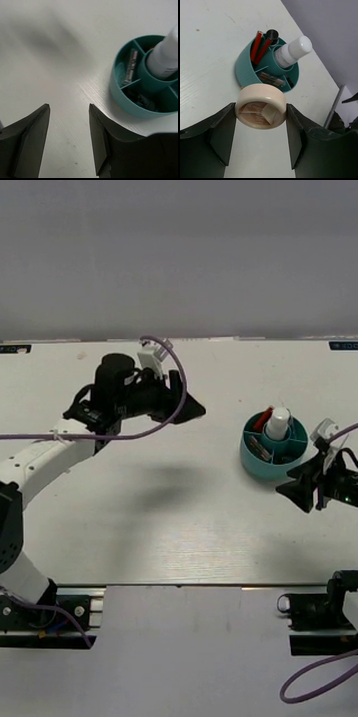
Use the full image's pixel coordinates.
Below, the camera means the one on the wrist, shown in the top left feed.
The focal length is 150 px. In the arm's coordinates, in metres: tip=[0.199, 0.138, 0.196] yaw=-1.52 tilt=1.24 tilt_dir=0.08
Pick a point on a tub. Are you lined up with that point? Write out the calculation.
Tub: at (123, 96)
Spot straight below the gripper: (80, 127)
Error right in the picture ≈ 0.078 m
Error up in the picture ≈ 0.040 m
Picture right, in the arm's axes = (cos(yaw), sin(yaw)) = (cos(-1.52), sin(-1.52)) = (0.051, -0.999)
Picture up, in the arm's axes = (-sin(yaw), cos(yaw)) = (0.999, 0.051)
Move = error right * picture right + error up * picture up = 0.078 * (0.051, -0.999) + 0.040 * (0.999, 0.051) = (0.044, -0.076) m
New position = tip + move = (0.199, 0.138) + (0.044, -0.076) = (0.243, 0.062) m
Length of the move = sqrt(0.044^2 + (-0.076)^2) = 0.088 m
Lined up (within 0.02 m)? 0.088 >= 0.02, so no
